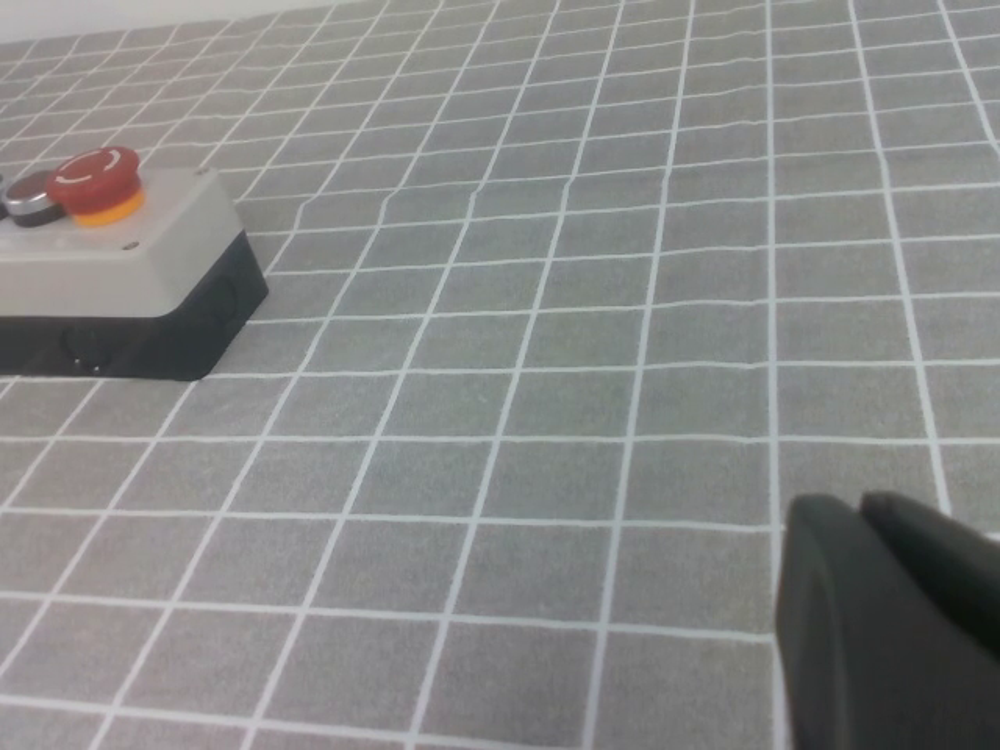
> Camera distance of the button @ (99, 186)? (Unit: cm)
That's 38.7 cm.
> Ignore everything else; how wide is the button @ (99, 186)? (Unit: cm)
About 3.5 cm across.
